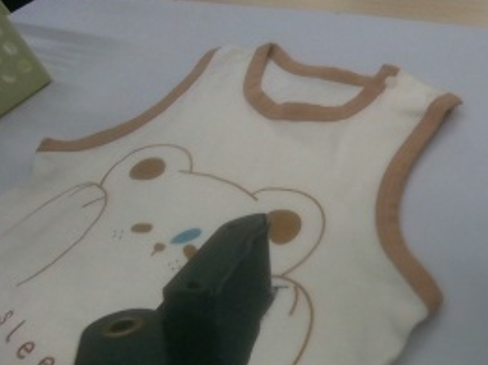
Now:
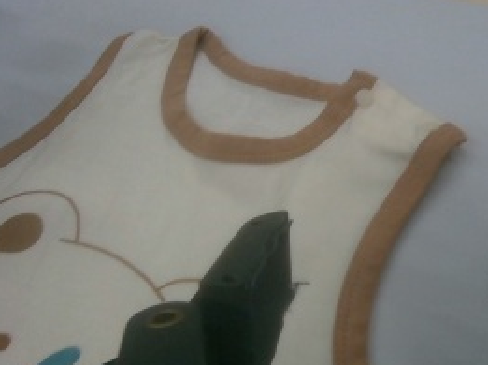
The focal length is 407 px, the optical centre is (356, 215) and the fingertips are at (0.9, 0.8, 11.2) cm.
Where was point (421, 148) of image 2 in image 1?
[430, 107]
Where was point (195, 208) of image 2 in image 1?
[274, 149]
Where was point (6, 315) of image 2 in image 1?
[146, 213]
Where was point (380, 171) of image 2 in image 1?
[403, 122]
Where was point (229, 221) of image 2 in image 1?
[299, 157]
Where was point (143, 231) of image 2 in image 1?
[238, 163]
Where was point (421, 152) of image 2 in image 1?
[431, 109]
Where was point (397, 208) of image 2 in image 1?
[415, 142]
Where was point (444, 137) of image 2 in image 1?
[446, 100]
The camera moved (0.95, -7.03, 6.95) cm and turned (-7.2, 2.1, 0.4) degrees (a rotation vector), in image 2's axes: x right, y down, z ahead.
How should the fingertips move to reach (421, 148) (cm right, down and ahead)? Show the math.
Match in image 1: (430, 107)
Lens distortion: small
Corrected for the turn = (430, 107) rotated by (7.2, -2.1, -0.4) degrees = (417, 50)
Shift in y = 50 - 148 = -98 px
Pixels from centre = 50 - 215 = -165 px
Depth = (focal length * move down - pixels from centre * move ahead) / shift = (407 * (-7.03) - (-165) * 6.95) / (-98) = (-2861.21 - (-1146.75)) / (-98) = -1714.46 / (-98) = 17.5 cm
Right of the camera = (x - centre x) * depth / focal length = (421 - 356) * 17.5 / 407 = 2.8 cm
Down from the camera = (y - centre y) * depth / focal length = (148 - 215) * 17.5 / 407 = -2.9 cm
Offset = (right, down, depth) - fingertips = (2.8, -2.9, 17.5) - (0.9, 0.8, 11.2) = (1.9, -3.7, 6.3) cm
Is that point where the fingertips would close? no
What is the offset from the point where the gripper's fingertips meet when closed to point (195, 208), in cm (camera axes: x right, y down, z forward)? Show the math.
Match in image 1: (274, 149)
Lens distortion: small
Corrected for the turn = (274, 149) rotated by (7.2, -2.1, -0.4) degrees = (255, 95)
Shift in y = 95 - 208 = -113 px
Pixels from centre = 95 - 215 = -120 px
Depth = (focal length * move down - pixels from centre * move ahead) / shift = (407 * (-7.03) - (-120) * 6.95) / (-113) = (-2861.21 - (-834)) / (-113) = -2027.21 / (-113) = 17.9 cm
Right of the camera = (x - centre x) * depth / focal length = (195 - 356) * 17.9 / 407 = -7.1 cm
Down from the camera = (y - centre y) * depth / focal length = (208 - 215) * 17.9 / 407 = -0.3 cm
Offset = (right, down, depth) - fingertips = (-7.1, -0.3, 17.9) - (0.9, 0.8, 11.2) = (-8.0, -1.1, 6.7) cm
Is that point where the fingertips would close? no
